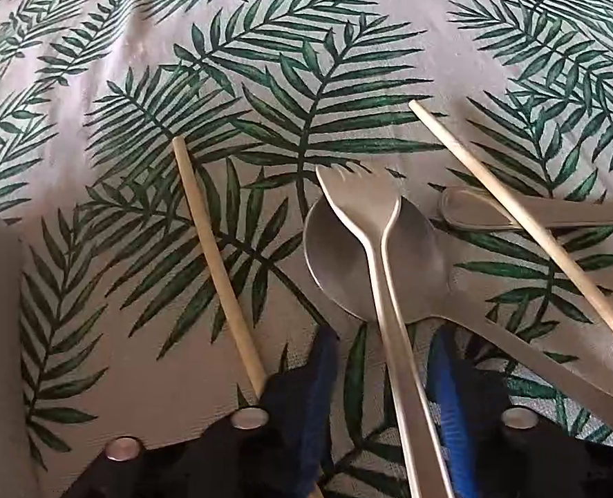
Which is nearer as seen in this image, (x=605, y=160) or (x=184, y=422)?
(x=184, y=422)

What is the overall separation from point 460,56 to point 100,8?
0.878 ft

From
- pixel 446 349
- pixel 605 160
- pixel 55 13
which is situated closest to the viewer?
pixel 446 349

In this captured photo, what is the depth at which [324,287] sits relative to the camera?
0.423 feet

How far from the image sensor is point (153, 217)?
16.3 centimetres

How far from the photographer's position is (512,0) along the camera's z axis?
0.21m

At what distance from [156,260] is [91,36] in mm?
199

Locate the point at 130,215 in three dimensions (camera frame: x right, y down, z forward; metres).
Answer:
(-0.073, -0.013, 0.165)

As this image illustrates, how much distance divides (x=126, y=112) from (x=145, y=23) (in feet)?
0.29

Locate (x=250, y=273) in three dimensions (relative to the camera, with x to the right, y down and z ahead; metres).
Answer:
(-0.019, 0.008, 0.146)

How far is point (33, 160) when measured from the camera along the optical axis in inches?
7.54

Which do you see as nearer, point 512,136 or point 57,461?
point 57,461

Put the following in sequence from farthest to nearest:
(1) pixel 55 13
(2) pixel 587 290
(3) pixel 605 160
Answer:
(1) pixel 55 13 → (3) pixel 605 160 → (2) pixel 587 290

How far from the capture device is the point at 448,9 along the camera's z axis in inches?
8.11

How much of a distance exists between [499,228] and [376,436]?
0.08 metres

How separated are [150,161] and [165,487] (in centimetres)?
14.2

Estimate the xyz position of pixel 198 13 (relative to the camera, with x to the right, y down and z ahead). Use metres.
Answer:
(-0.073, -0.144, 0.232)

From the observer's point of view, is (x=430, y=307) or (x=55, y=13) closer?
(x=430, y=307)

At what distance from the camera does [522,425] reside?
6.9 cm

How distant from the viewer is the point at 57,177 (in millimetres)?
183

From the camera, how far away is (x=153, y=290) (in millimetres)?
148

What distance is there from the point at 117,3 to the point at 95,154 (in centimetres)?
16.6

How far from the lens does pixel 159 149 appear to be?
7.07 inches
